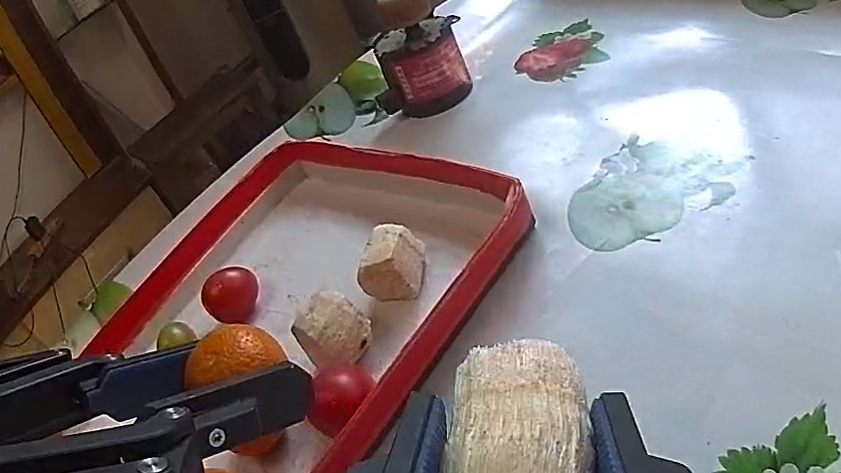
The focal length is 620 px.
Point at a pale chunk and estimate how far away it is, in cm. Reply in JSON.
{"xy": [333, 332], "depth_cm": 26.0}
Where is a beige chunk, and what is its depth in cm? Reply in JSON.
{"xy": [516, 463], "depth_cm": 10.6}
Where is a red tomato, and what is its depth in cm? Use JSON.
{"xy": [344, 386], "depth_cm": 23.9}
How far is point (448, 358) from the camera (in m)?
0.270
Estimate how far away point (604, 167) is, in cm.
33.2
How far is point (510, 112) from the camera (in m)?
0.402
